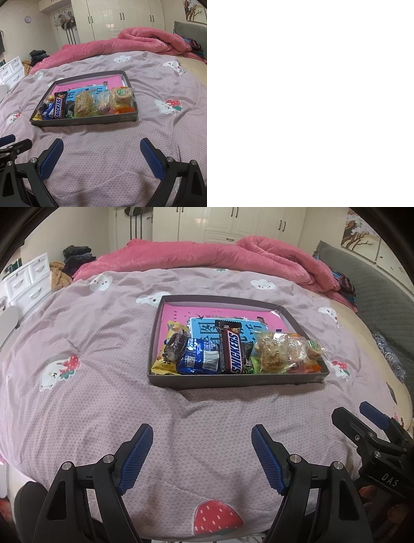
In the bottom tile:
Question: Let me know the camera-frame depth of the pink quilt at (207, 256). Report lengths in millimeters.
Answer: Depth: 561 millimeters.

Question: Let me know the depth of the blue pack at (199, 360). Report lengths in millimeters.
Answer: Depth: 209 millimeters.

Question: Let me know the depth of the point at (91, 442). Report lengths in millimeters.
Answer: Depth: 152 millimeters.

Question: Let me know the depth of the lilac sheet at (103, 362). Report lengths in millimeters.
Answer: Depth: 218 millimeters.

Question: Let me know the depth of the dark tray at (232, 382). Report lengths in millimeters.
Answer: Depth: 208 millimeters.

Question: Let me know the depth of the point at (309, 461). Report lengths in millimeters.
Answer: Depth: 160 millimeters.

